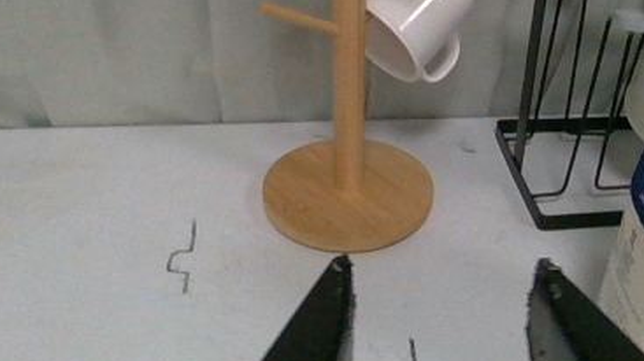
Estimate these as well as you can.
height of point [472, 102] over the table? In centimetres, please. 1.6
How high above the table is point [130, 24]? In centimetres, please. 10.5
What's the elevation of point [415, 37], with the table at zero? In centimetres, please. 13.2
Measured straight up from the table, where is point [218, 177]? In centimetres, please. 0.0
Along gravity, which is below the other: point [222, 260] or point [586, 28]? point [222, 260]
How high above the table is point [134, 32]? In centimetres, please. 9.7
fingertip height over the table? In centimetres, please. 25.8
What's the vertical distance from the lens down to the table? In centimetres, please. 33.0
